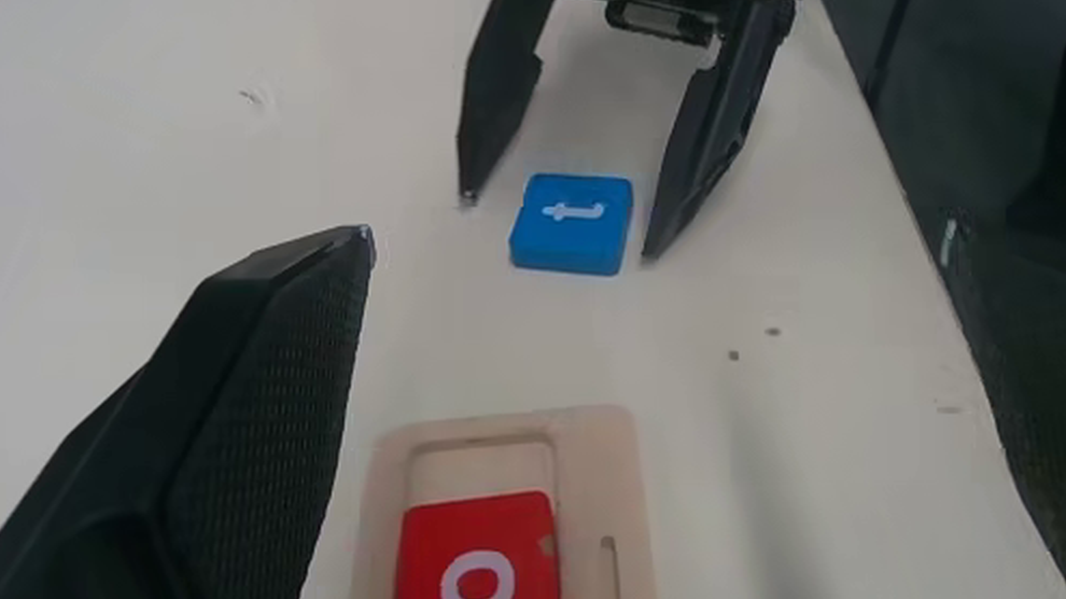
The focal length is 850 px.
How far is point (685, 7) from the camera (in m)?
0.242
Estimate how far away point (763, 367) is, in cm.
20.6
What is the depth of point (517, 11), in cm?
25.4
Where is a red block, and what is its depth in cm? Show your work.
Position in the image: (479, 559)
Edges: (397, 594), (556, 576)
Span in the image = sqrt((556 - 397)^2 + (594 - 576)^2) = 160 px
Real span ≈ 3.1 cm
Depth = focal length * real span / span in the image = 850 * 3.1 / 160 = 16.5 cm
